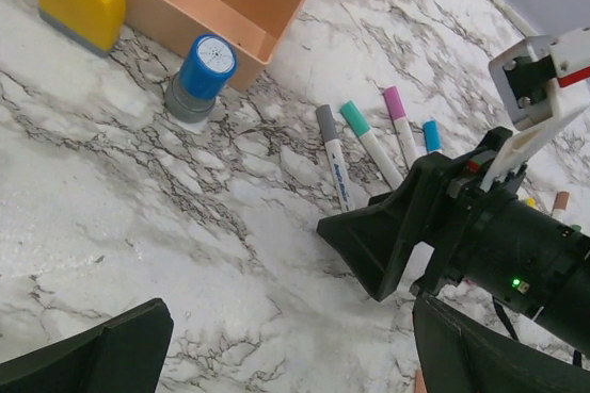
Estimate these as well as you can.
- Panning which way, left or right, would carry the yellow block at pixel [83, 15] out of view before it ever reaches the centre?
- right
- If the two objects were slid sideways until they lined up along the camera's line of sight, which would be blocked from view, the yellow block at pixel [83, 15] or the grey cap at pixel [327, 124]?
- the grey cap
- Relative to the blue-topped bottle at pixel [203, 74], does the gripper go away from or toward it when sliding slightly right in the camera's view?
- away from
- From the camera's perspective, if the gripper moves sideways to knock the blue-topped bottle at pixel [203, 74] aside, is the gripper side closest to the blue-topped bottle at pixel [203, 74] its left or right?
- left
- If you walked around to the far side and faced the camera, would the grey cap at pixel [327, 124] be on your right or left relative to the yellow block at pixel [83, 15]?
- left
